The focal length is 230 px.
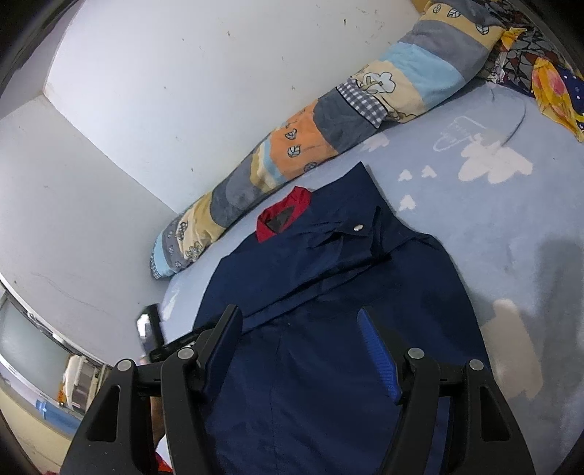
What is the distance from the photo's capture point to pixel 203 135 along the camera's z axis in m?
0.959

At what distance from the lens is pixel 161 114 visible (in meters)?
0.836

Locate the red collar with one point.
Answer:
(288, 208)

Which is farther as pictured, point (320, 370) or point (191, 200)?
point (191, 200)

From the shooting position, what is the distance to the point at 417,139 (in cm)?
35.8

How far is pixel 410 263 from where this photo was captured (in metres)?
0.232

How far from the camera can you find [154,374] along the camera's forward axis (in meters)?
0.063

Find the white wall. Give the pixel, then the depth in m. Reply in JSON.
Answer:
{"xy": [183, 73], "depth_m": 0.699}

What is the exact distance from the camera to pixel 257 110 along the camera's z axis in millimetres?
891

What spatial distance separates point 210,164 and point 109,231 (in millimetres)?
659

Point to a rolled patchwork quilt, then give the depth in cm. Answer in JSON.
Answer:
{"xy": [329, 113], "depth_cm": 48.4}

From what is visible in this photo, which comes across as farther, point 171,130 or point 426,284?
point 171,130

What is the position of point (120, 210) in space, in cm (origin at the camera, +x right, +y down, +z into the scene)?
(-98.7, -23.2, 96.4)

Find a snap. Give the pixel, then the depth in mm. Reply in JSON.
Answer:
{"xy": [358, 228], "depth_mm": 289}

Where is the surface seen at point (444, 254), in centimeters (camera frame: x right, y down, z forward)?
(15.9, 0.3, 20.8)

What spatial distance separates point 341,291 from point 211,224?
61.0cm

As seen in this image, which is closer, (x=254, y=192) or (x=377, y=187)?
(x=377, y=187)

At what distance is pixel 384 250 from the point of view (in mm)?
256

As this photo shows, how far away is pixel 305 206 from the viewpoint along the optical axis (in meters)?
0.459

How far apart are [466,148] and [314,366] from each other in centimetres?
39.0

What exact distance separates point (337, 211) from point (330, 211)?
0.019 meters
